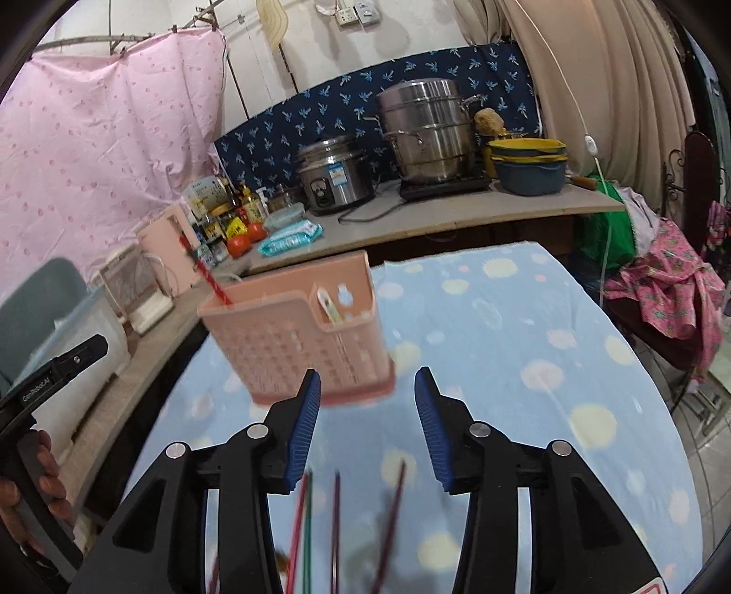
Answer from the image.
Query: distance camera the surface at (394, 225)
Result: 0.689 meters
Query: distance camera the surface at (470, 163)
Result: 0.752 meters
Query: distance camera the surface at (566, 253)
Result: 0.701 meters
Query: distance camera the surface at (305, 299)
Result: 0.234 meters
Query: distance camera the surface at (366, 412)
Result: 0.289 meters
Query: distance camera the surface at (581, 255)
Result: 0.698 meters
